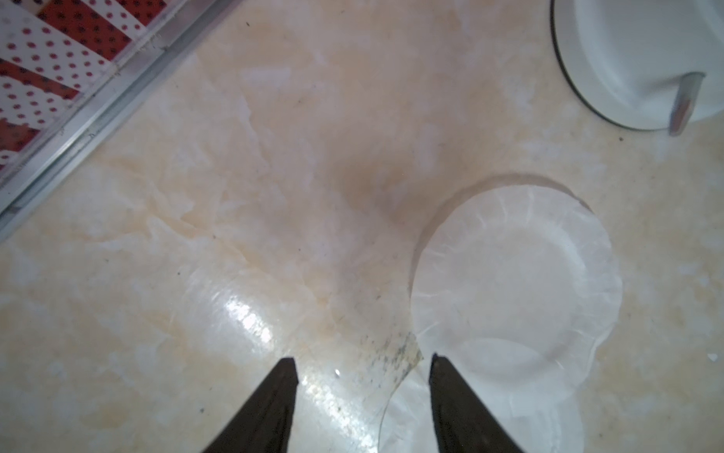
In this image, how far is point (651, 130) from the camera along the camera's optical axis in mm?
146

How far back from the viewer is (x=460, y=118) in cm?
13.8

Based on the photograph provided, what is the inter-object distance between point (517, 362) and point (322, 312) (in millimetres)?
113

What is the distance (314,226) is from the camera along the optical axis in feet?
0.449

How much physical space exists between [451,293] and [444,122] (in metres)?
0.085

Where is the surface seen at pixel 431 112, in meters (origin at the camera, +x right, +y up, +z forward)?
(0.037, 0.056, 0.137)

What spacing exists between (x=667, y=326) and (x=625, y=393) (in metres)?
0.046

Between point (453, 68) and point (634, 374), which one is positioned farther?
point (634, 374)

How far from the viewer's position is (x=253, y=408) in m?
0.070

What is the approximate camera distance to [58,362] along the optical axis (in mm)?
133

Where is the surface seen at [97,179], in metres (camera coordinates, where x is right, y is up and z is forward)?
(-0.130, 0.022, 0.128)

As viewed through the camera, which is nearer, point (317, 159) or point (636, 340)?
point (317, 159)

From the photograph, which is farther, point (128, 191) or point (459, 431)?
point (128, 191)

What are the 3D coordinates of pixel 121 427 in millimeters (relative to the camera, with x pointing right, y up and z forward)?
(-126, -98, 138)

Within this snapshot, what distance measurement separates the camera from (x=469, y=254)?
0.142 meters

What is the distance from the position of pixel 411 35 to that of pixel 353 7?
0.032m

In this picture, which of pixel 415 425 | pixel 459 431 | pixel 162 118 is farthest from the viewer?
pixel 415 425

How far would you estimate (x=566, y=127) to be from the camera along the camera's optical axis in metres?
0.143

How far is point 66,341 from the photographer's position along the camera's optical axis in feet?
0.434

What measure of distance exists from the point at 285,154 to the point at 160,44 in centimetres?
7.7

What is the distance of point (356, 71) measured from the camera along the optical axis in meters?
0.132

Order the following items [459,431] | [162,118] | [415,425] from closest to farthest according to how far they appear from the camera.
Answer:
[459,431] < [162,118] < [415,425]

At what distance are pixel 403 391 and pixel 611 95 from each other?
179 millimetres
